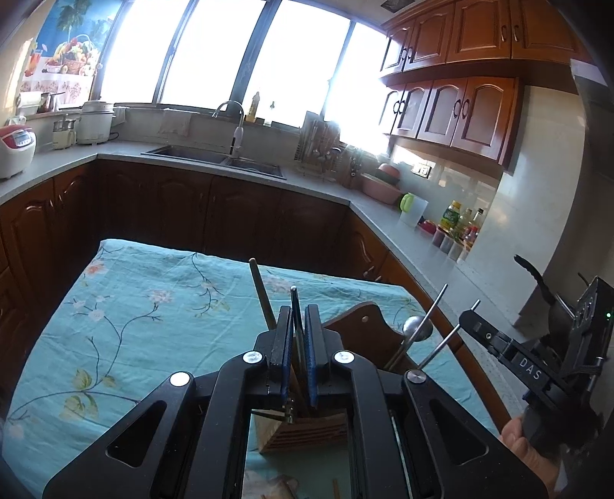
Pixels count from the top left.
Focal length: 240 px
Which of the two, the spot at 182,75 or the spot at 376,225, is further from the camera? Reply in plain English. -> In terms of distance to the camera, between the spot at 182,75 and the spot at 376,225 the larger belongs to the spot at 182,75.
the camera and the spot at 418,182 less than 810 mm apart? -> nope
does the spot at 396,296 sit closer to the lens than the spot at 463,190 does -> yep
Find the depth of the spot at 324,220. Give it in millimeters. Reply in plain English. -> The distance between the lens and the spot at 324,220 is 1244 mm.
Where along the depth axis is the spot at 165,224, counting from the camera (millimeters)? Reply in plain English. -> The distance between the lens and the spot at 165,224 is 1127 mm.
